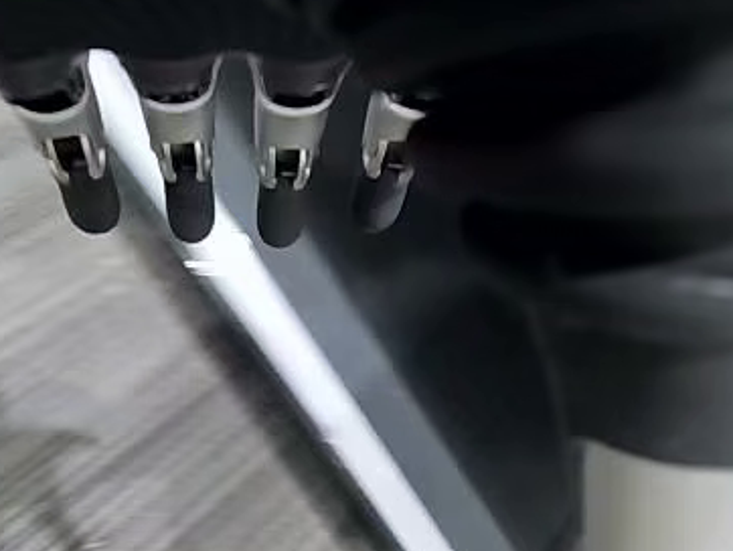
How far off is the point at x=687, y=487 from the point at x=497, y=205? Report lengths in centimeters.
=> about 3.7 centimeters
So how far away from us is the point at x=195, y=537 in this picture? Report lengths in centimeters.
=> about 58.6 centimeters
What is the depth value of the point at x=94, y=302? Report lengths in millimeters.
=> about 598 millimeters
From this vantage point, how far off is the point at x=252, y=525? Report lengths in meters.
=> about 0.620 meters
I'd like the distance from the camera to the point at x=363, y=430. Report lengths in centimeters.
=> about 53.3 centimeters
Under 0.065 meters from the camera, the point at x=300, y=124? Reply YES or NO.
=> NO
